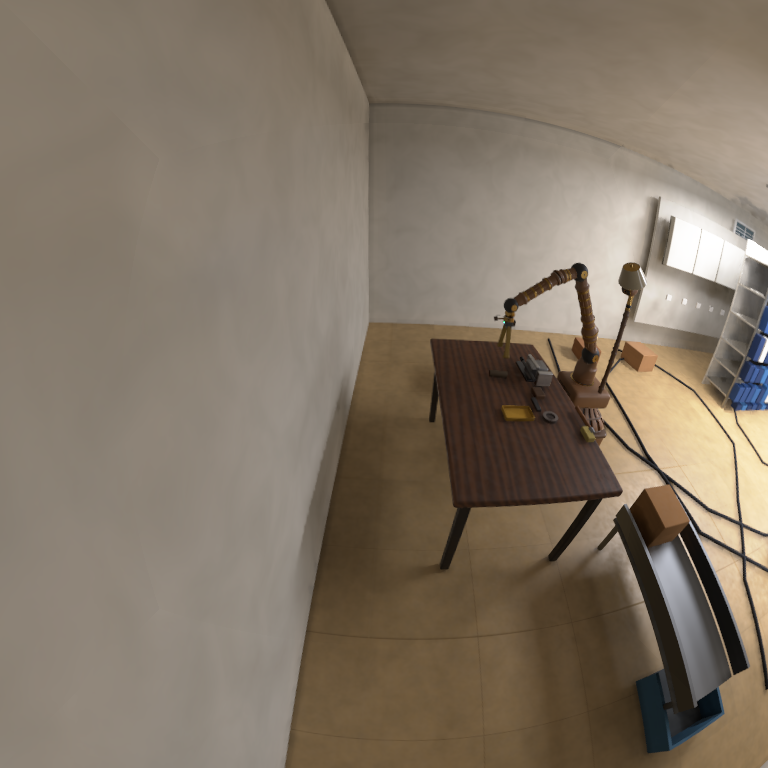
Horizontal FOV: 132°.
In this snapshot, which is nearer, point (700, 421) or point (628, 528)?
point (628, 528)

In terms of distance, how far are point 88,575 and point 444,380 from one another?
2030 mm

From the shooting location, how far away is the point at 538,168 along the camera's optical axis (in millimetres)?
3520

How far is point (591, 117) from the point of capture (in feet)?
7.830

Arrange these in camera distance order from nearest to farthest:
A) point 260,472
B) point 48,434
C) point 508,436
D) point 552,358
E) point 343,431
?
1. point 48,434
2. point 260,472
3. point 508,436
4. point 343,431
5. point 552,358

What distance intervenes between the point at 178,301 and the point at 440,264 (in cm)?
431.4

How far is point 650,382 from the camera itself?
3650 mm

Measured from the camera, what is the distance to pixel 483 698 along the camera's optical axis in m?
1.099

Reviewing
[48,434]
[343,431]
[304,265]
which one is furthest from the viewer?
[343,431]

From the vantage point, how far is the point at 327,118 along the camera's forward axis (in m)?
1.470

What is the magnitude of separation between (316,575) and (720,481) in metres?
3.914

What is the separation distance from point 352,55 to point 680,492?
15.474ft

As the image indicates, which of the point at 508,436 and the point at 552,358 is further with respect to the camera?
the point at 552,358

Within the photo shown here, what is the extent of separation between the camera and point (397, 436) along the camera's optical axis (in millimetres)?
2848

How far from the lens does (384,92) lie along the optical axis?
2756 millimetres

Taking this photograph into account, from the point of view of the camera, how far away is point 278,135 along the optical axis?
0.896 metres

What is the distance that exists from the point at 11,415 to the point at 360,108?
3.726 m

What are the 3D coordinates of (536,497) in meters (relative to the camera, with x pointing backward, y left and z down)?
(-1.319, -0.681, 0.507)

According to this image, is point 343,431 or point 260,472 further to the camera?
point 343,431

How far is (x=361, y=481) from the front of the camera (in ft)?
7.932

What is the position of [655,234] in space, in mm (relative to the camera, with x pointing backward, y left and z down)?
(-3546, -4185, -2304)

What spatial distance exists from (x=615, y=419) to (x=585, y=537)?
170.3cm

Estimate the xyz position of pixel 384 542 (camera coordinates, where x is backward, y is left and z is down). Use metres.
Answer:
(-1.978, -0.003, 1.021)
